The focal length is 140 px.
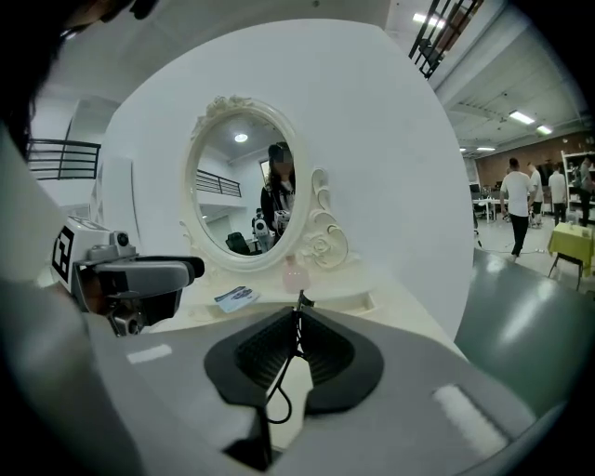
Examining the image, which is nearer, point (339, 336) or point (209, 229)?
point (339, 336)

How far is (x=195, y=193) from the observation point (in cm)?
51.6

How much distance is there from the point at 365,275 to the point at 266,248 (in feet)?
1.115

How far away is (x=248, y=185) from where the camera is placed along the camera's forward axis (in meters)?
0.485

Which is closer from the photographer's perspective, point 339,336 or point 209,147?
point 339,336

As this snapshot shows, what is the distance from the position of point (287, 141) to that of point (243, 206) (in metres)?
0.278

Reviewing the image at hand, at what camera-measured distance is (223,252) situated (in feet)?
1.680

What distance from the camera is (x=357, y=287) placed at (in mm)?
323

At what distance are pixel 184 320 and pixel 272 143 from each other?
2.532 ft

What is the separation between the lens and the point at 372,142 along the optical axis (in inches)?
14.05

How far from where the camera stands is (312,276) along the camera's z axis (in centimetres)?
43.5

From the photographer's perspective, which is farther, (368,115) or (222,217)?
(222,217)

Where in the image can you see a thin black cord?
(280, 378)

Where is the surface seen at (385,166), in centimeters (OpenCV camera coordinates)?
(27.0, -21.5, 36.4)

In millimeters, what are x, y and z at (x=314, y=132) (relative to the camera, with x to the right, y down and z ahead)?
(53, -321, 372)

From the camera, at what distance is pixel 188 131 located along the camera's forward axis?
1.441 feet

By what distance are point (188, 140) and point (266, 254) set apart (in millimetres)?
595

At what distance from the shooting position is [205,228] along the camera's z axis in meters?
0.532
